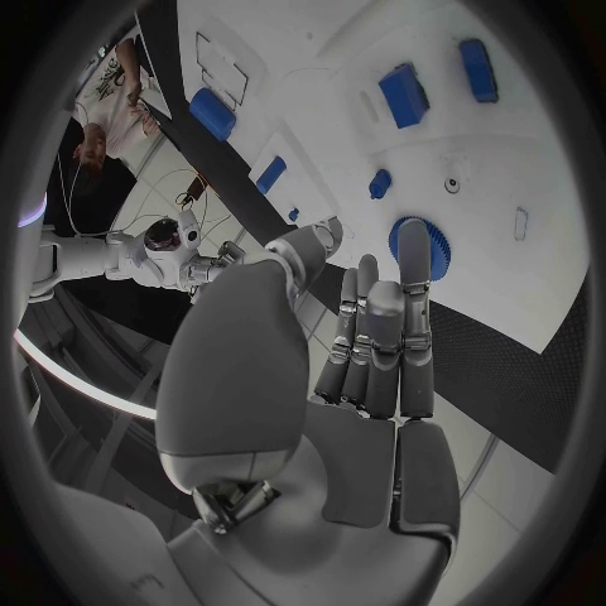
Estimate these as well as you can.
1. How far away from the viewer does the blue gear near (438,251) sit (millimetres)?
104 mm
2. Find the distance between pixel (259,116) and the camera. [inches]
5.4 in
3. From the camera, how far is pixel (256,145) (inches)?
7.2 in
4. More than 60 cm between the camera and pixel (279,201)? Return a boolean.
false
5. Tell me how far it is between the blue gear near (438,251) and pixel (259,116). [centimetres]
19.9 cm
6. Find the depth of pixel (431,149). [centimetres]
6.7 cm
